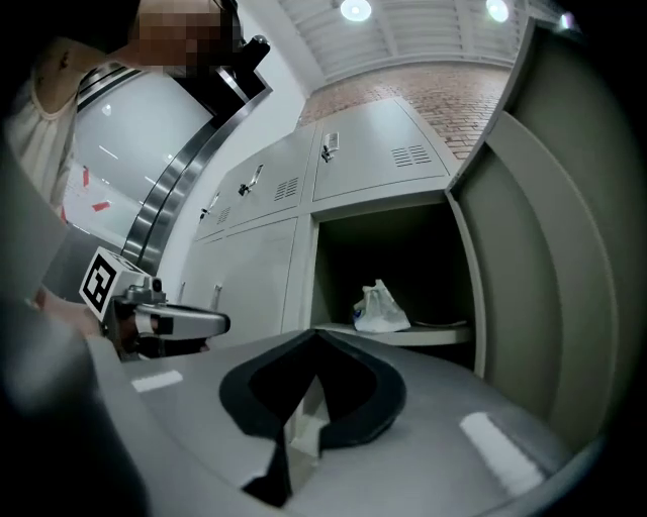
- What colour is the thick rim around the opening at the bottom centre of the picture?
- The rim around the opening is black.
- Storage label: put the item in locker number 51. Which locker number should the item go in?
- Locker number 51
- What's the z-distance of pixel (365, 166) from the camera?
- It's roughly 281 millimeters from the lens.
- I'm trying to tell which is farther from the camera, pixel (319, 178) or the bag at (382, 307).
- Pixel (319, 178) is the more distant one.
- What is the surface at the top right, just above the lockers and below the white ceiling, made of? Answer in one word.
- Brick
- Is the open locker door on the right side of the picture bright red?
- No, the open door on the right is grey.
